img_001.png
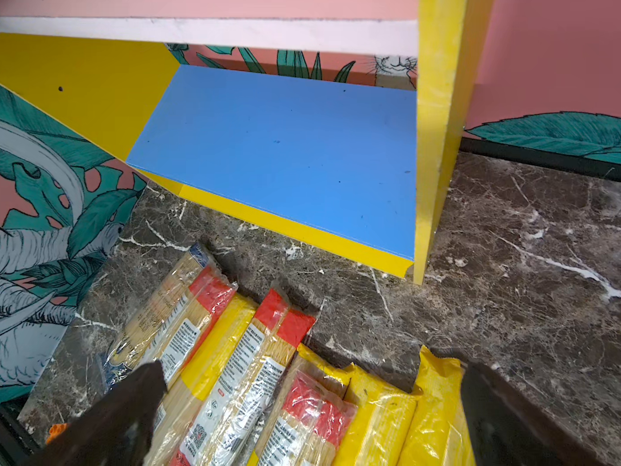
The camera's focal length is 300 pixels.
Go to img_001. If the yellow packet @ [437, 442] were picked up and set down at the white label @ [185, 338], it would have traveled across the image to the left.
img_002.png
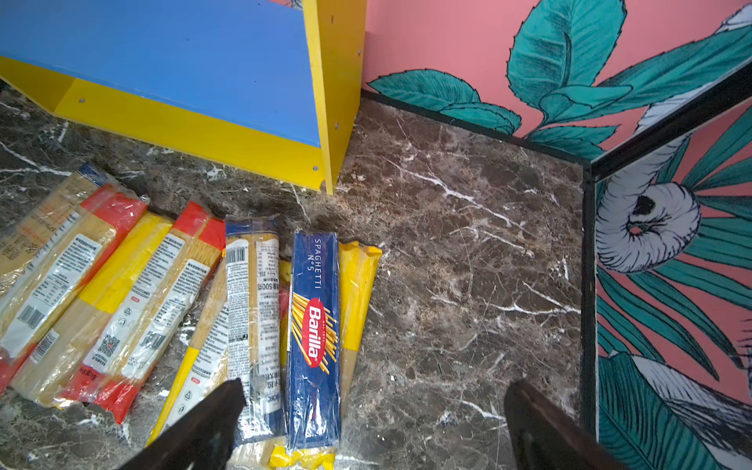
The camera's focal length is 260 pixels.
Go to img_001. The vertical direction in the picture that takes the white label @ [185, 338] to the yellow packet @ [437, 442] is down.
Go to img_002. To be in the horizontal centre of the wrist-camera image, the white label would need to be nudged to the right.
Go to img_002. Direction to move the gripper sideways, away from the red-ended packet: right.
